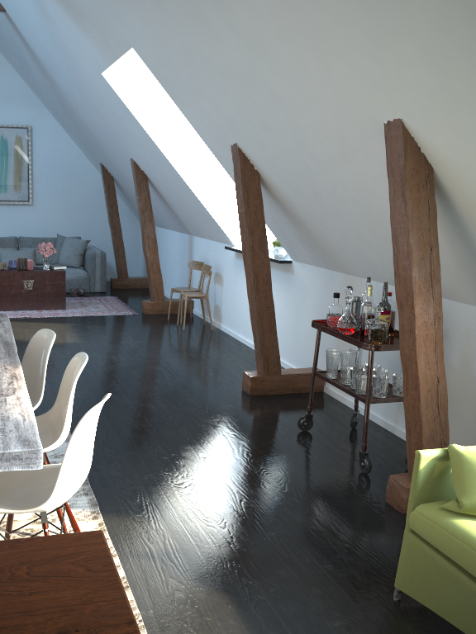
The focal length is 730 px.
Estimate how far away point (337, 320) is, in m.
4.429
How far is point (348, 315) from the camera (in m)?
4.258
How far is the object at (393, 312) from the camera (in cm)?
433.8
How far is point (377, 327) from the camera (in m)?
3.993
